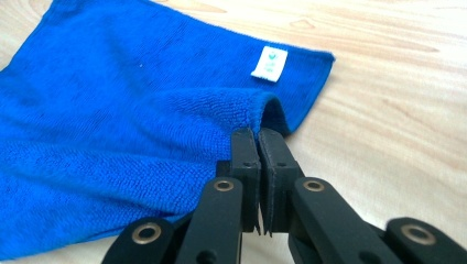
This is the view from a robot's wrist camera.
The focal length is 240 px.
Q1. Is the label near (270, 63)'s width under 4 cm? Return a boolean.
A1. True

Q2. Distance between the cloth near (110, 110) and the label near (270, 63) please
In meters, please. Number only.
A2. 0.135

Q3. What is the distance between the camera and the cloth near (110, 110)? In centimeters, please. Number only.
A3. 19.6

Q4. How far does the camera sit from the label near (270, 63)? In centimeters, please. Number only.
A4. 18.8

